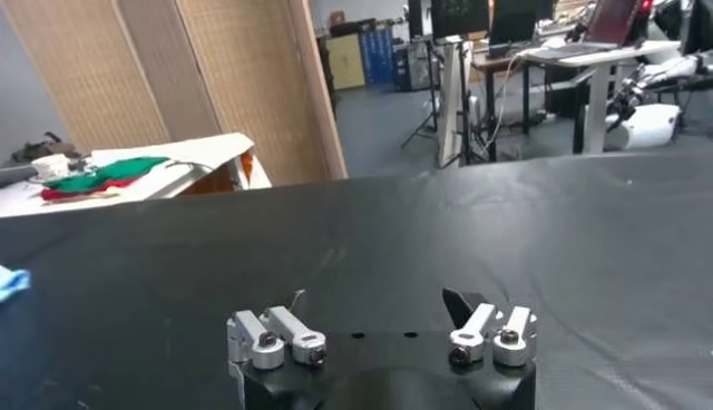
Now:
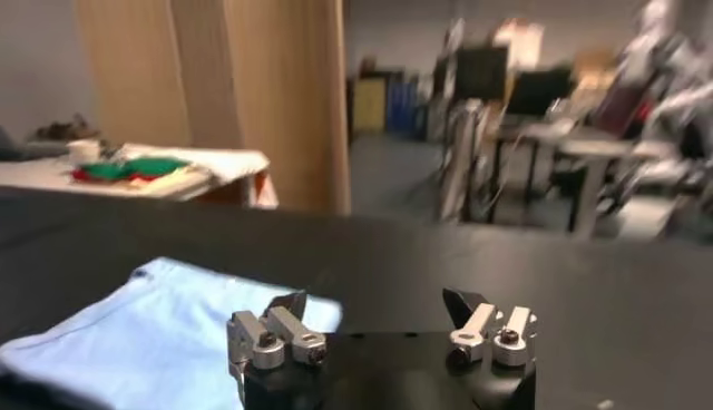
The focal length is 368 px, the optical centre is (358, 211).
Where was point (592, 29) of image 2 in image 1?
hidden
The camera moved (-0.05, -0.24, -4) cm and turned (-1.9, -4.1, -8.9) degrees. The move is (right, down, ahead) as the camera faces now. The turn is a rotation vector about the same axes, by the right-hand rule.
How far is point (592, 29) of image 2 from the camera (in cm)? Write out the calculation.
In image 1: hidden, so can't triangulate
Estimated depth ≈ 323.7 cm
